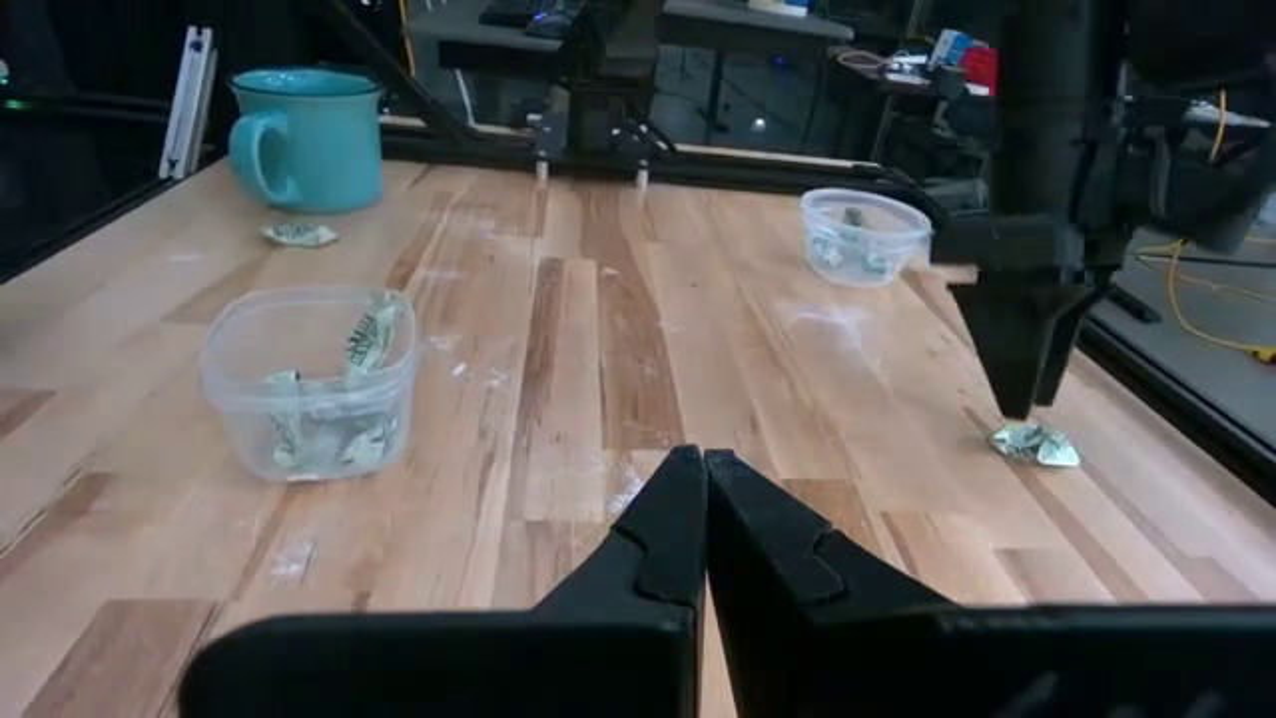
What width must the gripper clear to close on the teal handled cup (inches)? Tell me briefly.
The physical width of the teal handled cup comes out to 4.3 inches.
